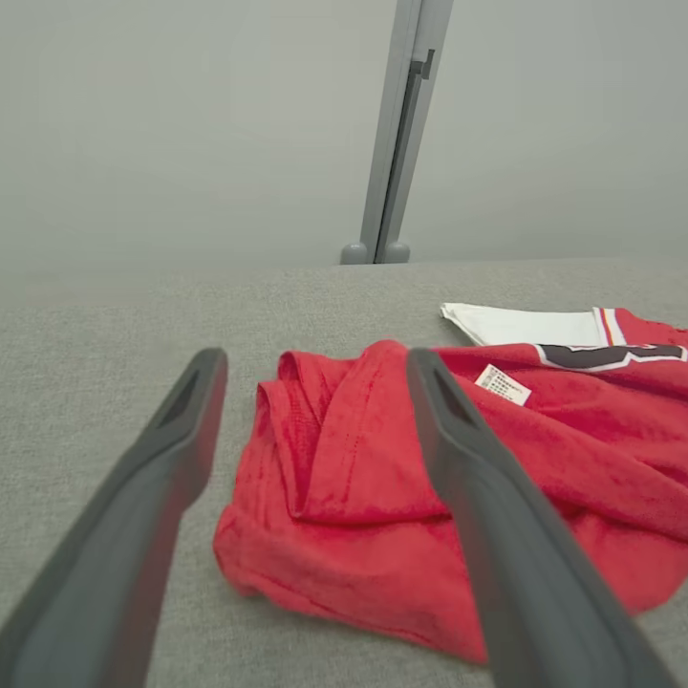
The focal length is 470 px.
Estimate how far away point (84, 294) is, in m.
0.343
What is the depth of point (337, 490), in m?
0.194
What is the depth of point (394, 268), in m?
0.422
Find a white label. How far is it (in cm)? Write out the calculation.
Pixel: (495, 380)
Opposite edges: (481, 373), (528, 397)
Apparent span = sqrt((528 - 481)**2 + (397 - 373)**2) = 53 px
Real span ~ 2.6 cm
Distance from the camera = focal length * real span / apparent span = 470 * 2.6 / 53 = 23.1 cm
